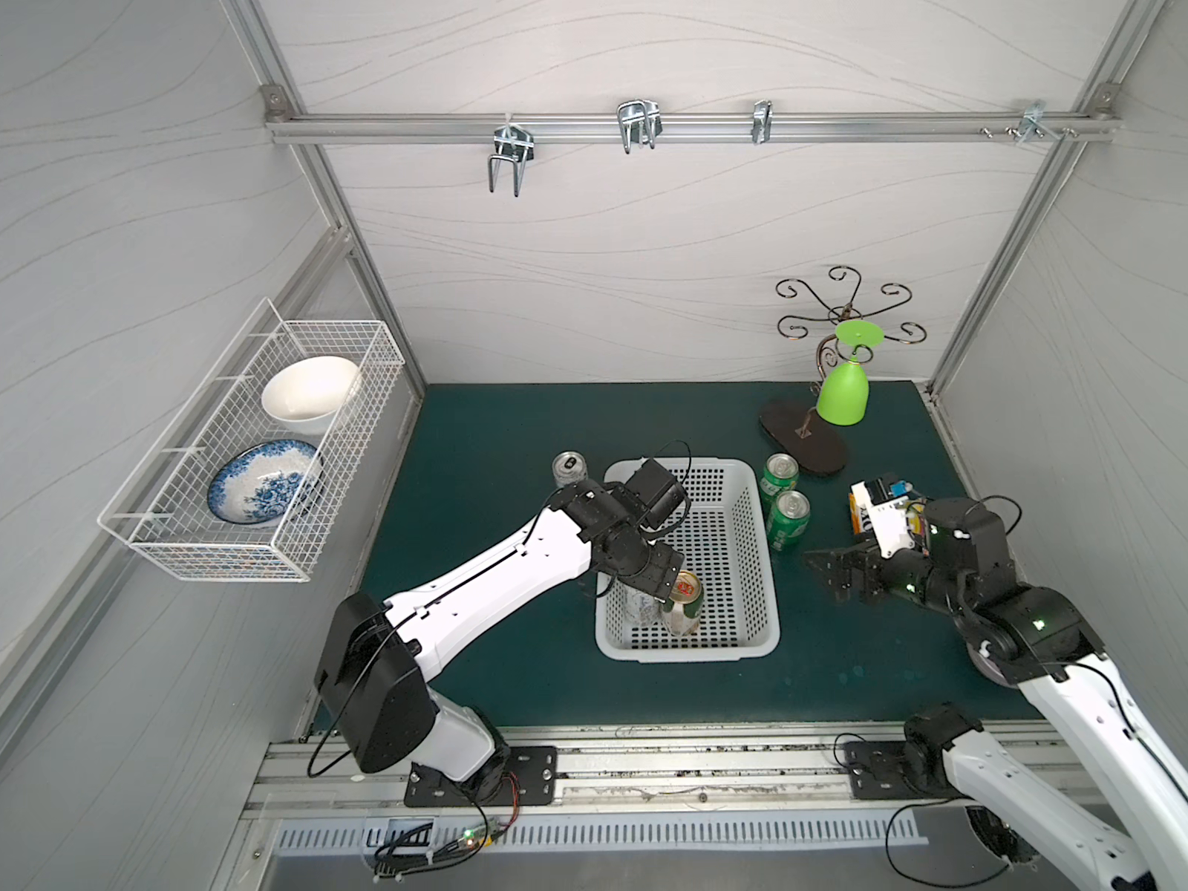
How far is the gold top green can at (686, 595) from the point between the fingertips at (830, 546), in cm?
22.1
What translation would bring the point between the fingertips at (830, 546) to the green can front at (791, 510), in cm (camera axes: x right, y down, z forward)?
-0.9, -2.3, 18.1
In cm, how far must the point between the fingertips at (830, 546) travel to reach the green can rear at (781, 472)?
24.6
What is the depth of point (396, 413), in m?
1.209
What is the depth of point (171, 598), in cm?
62.7
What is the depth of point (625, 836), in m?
0.711
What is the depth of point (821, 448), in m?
1.123
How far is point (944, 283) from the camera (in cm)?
108.3
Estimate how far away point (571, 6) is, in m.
0.741
